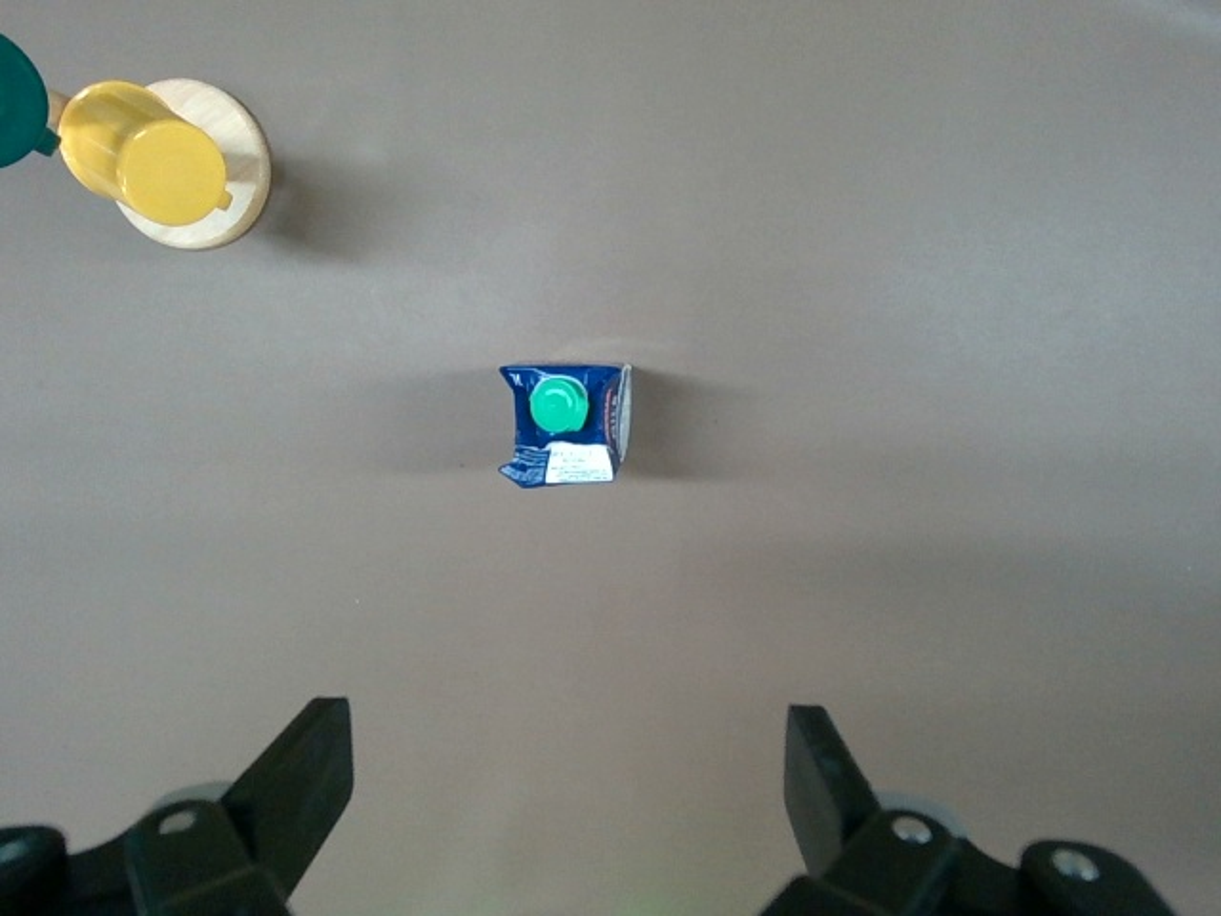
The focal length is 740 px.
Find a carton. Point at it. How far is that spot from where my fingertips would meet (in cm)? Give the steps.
Where the fingertips would meet: at (570, 745), depth ≈ 16.4 cm
Carton: at (565, 422), depth ≈ 42.5 cm
Forward = object depth - fingertip depth = 42.5 - 16.4 = 26.1 cm
Right of the fingertips ≈ -1.9 cm
Down from the fingertips ≈ -8.7 cm
Total distance = √(forward² + right² + down²) = √(26.1² + (-1.9)² + (-8.7)²) = 27.6 cm
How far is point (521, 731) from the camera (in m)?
0.668
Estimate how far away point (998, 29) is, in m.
0.571
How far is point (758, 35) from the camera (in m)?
0.576
